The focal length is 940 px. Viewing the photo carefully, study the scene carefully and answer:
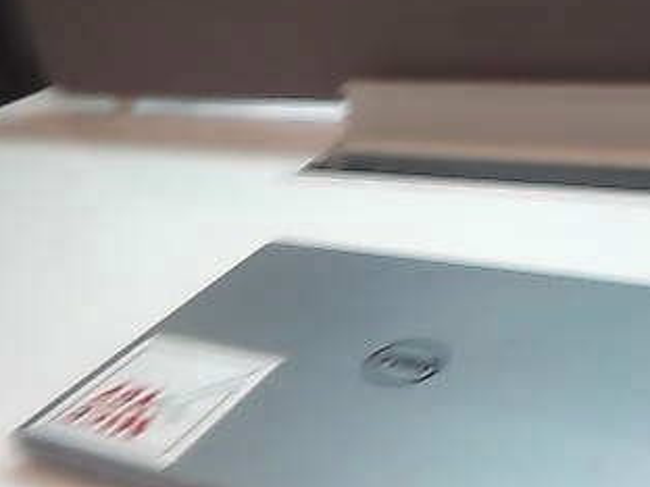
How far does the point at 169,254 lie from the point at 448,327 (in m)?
0.27

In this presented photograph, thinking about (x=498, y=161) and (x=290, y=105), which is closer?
(x=498, y=161)

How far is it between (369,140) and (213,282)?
281 millimetres

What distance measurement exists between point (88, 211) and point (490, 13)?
37.8 centimetres

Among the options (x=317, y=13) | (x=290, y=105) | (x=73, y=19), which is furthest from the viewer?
(x=73, y=19)

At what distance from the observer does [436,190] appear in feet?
2.44

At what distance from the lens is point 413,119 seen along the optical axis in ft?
2.79

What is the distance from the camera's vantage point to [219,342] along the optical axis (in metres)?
0.53

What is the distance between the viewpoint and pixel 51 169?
0.94m

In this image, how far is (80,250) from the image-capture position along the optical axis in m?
0.74

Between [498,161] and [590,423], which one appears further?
[498,161]

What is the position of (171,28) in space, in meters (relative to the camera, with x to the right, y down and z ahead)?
(-0.156, -0.222, 0.988)

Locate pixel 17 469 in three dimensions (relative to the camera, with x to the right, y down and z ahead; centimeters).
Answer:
(-15.0, 11.1, 48.8)

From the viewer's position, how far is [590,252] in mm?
606

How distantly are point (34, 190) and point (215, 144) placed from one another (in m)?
0.17

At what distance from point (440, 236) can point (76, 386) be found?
0.27 meters

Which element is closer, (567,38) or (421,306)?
(421,306)

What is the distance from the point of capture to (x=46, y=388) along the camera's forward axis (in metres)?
0.56

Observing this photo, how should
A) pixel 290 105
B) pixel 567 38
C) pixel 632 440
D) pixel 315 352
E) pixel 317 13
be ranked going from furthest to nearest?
pixel 290 105, pixel 317 13, pixel 567 38, pixel 315 352, pixel 632 440

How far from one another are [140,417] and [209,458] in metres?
0.06

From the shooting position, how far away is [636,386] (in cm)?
43.1

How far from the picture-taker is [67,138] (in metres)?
1.03

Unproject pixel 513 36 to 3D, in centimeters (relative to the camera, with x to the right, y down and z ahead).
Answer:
(16.0, -17.6, 79.1)
